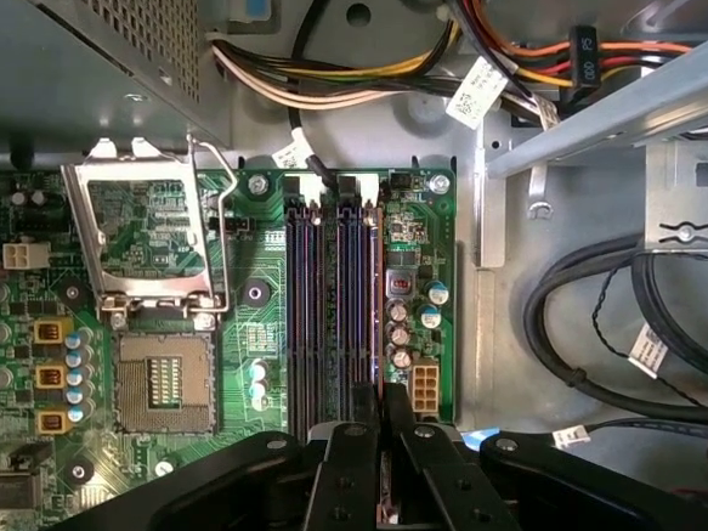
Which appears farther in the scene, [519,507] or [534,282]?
[534,282]

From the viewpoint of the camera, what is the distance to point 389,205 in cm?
19.2

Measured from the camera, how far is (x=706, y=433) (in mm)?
179

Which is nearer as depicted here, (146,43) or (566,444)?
(146,43)

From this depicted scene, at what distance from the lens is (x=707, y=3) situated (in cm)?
15.8

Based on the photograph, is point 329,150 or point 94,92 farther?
point 329,150

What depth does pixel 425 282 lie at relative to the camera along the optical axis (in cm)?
19.2

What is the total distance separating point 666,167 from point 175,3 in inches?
6.18

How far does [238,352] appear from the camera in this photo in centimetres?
19.5

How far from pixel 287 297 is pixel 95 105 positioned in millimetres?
94

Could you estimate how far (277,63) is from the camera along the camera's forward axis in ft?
0.597

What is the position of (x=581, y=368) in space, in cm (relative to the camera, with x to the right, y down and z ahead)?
(9.4, 4.3, 19.8)

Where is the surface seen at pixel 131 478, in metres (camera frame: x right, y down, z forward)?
(-0.093, 0.089, 0.198)

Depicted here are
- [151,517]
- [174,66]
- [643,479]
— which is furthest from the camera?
[643,479]

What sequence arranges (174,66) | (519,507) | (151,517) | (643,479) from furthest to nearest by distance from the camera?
(643,479), (174,66), (519,507), (151,517)

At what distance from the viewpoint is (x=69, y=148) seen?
190 mm

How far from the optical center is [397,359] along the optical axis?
184 mm

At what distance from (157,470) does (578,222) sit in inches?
8.11

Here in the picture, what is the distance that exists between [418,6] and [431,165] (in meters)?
0.066

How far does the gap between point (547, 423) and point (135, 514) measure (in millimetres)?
184

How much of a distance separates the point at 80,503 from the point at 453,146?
218 mm

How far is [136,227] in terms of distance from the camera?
19.2cm

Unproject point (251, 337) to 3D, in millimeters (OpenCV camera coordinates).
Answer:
(-42, 29, 195)
